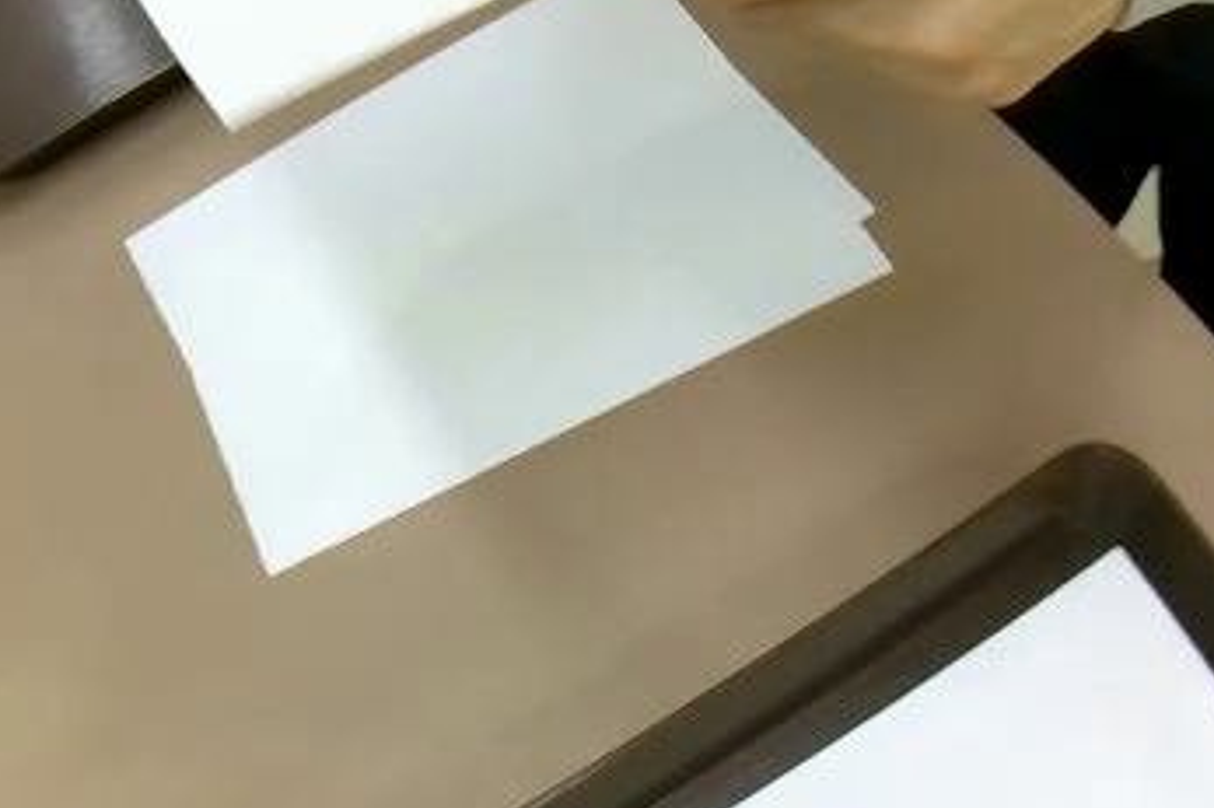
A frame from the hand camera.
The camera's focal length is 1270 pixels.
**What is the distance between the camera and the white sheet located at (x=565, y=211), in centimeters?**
about 56.2 centimeters

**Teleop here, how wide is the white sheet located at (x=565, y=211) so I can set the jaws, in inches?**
about 11.6 inches

